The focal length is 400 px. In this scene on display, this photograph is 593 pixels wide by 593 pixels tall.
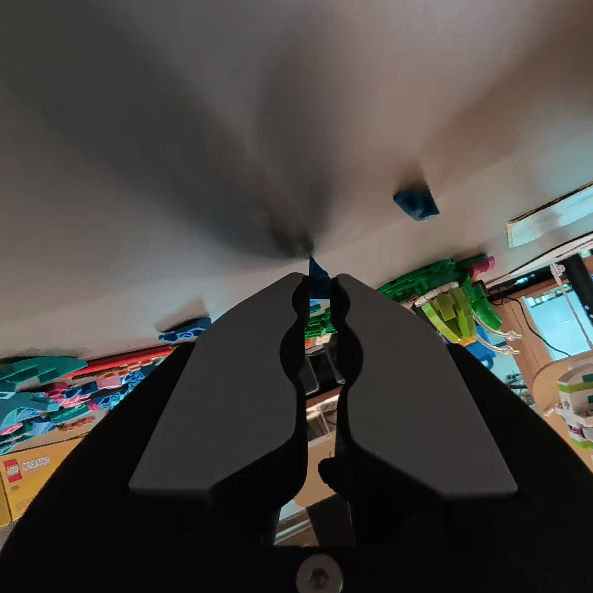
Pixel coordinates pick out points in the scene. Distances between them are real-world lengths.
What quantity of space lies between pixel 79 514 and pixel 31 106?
0.187ft

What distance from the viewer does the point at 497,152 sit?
0.370 ft

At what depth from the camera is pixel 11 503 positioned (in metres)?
0.371

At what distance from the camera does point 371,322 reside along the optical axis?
0.101m

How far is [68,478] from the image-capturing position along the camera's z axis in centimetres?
6.8

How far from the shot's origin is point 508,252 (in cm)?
35.2

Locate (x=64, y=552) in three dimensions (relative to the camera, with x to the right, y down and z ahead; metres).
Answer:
(-0.032, 0.036, 0.058)

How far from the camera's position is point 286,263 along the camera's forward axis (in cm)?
14.1

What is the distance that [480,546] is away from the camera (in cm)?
5.4

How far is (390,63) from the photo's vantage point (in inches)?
2.44

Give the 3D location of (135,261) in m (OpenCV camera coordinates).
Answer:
(-0.037, -0.008, 0.098)

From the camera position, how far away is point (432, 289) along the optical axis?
26.6 cm

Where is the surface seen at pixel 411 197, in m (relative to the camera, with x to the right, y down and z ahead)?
(0.035, -0.029, 0.117)
